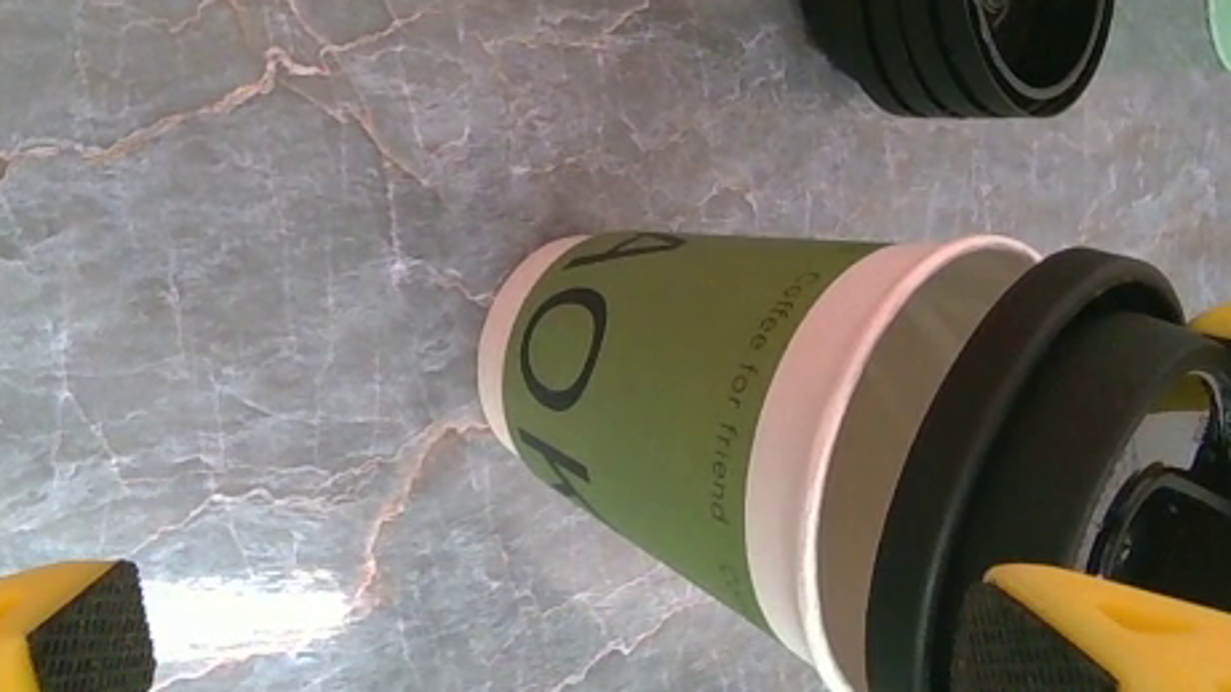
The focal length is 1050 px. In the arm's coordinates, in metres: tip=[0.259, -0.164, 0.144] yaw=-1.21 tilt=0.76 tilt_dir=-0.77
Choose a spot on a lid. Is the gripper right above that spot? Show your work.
Lid: pixel (1082, 442)
Spot straight below the gripper: (87, 334)
Gap right in the image ≈ 0.087 m
Gap up in the image ≈ -0.004 m
Image right, in the arm's axes = (cos(yaw), sin(yaw)) = (cos(-1.21), sin(-1.21)) = (0.353, -0.936)
Image up, in the arm's axes = (-sin(yaw), cos(yaw)) = (0.936, 0.353)
Move = gap right * image right + gap up * image up = 0.087 * (0.353, -0.936) + (-0.004) * (0.936, 0.353) = (0.027, -0.083) m
Target = tip + move = (0.259, -0.164) + (0.027, -0.083) = (0.286, -0.247) m
Distance to move = sqrt(0.027^2 + (-0.083)^2) = 0.087 m
Lined up (within 0.02 m)? 0.087 >= 0.02, so no
